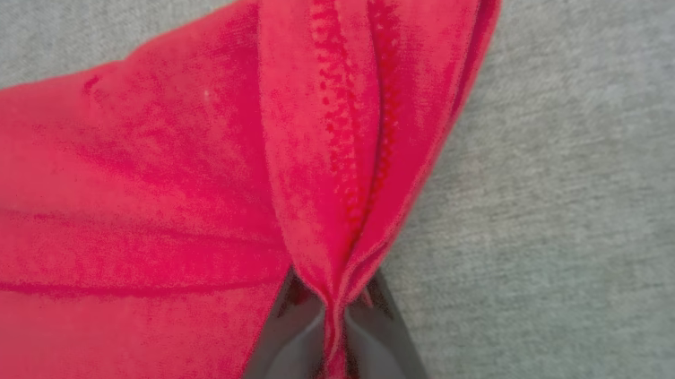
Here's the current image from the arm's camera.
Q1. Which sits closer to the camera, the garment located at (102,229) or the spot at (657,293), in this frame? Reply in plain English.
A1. The spot at (657,293) is closer.

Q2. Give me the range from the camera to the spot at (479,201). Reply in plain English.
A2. Roughly 3.8 inches from the viewpoint.

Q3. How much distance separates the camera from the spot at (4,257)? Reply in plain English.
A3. 4.8 inches.

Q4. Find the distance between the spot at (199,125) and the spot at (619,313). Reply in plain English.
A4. I'd say 3.8 inches.

